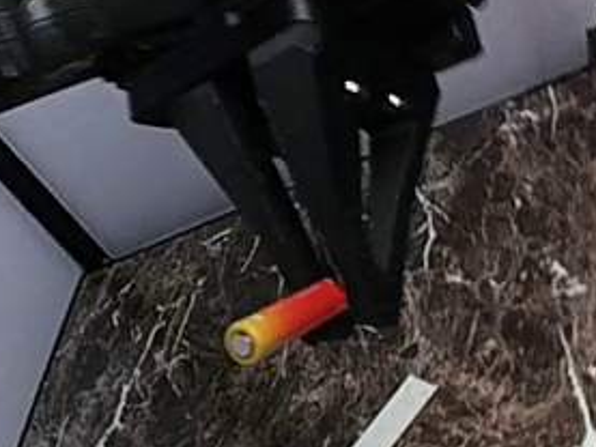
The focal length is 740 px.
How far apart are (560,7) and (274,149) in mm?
672

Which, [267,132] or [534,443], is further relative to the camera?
[534,443]

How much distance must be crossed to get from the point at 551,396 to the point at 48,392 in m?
0.583

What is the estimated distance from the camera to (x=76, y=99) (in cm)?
89.6

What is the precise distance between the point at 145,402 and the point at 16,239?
357 mm

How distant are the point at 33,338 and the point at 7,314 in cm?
4.9

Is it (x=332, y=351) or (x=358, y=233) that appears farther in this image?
(x=332, y=351)

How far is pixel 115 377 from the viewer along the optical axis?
767 mm

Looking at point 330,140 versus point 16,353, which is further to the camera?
point 16,353

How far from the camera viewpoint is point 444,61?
0.214 metres

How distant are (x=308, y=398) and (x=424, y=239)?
0.183 meters

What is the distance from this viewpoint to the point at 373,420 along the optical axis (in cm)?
54.9

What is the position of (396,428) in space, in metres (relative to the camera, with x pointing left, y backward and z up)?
(-0.075, -0.528, -0.150)

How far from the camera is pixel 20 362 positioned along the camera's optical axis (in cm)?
85.8

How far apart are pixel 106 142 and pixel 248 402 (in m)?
0.453

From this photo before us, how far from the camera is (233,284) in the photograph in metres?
0.775

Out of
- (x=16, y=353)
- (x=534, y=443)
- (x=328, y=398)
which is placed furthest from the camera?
(x=16, y=353)

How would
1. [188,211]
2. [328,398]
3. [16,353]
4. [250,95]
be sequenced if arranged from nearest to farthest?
[250,95] → [328,398] → [16,353] → [188,211]

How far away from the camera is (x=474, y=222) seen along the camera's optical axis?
25.64 inches

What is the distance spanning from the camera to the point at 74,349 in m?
0.857

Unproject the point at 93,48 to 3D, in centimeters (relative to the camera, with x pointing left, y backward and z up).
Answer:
(3.9, -13.6, 3.4)

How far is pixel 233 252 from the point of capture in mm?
824

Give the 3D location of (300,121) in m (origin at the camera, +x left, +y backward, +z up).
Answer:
(-0.001, -0.182, 0.025)
